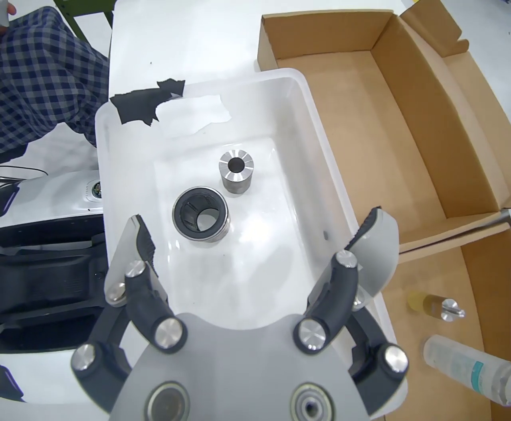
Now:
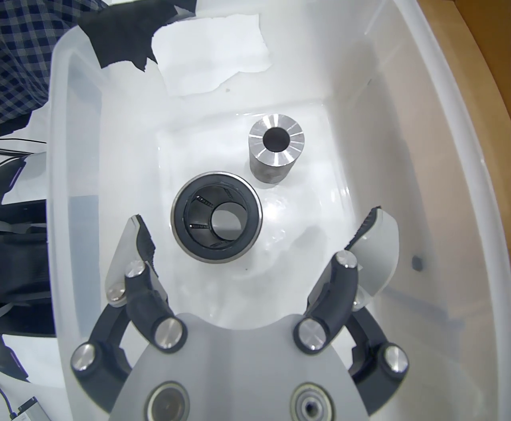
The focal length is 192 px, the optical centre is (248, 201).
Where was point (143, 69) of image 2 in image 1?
[149, 124]
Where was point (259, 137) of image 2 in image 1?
[226, 162]
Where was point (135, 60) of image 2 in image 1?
[144, 120]
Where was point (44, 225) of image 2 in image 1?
[36, 246]
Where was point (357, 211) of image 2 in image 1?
[298, 212]
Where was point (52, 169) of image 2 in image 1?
[103, 187]
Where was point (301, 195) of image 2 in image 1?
[259, 201]
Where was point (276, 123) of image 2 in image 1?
[236, 155]
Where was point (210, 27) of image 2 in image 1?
[191, 102]
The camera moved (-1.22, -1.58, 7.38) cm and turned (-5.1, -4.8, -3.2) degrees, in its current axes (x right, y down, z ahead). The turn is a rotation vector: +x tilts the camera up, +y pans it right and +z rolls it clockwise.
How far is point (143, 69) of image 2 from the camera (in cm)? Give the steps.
Match in image 1: (149, 124)
Lens distortion: too large to triangulate
Depth by eye ~ 12.0 cm
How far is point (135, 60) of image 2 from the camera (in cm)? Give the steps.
Match in image 1: (144, 120)
Lens distortion: too large to triangulate
Depth by eye ~ 11.4 cm
